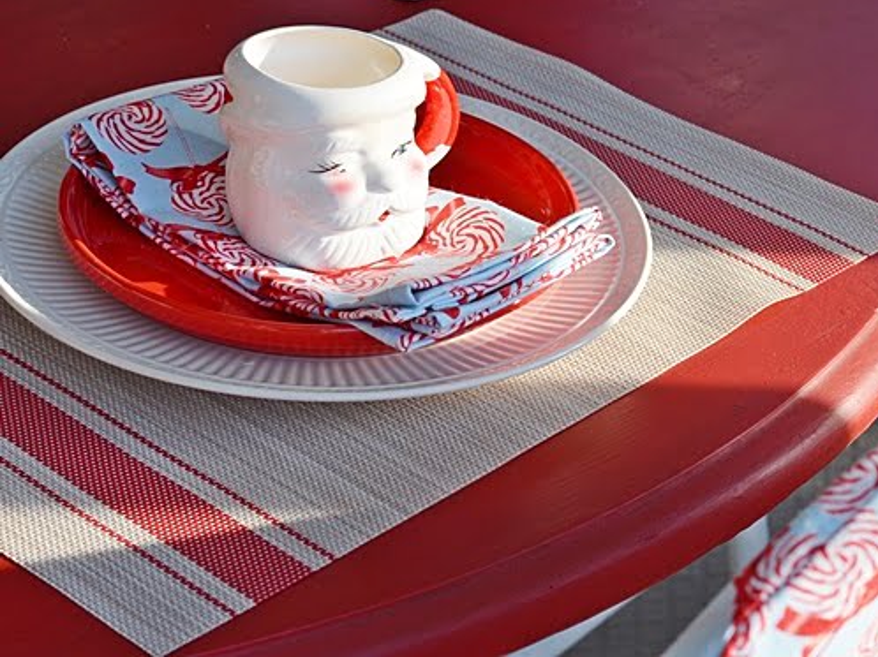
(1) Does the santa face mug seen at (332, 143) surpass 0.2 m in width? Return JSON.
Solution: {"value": false}
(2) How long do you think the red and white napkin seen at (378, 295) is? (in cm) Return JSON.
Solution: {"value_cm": 21.4}
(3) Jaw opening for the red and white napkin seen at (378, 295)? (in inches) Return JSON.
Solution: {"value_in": 4.2}
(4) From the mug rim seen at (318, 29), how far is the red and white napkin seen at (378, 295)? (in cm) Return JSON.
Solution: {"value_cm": 12.5}
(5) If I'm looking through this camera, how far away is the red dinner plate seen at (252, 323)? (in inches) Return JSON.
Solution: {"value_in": 43.7}
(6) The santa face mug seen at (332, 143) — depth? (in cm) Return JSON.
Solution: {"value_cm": 112.0}
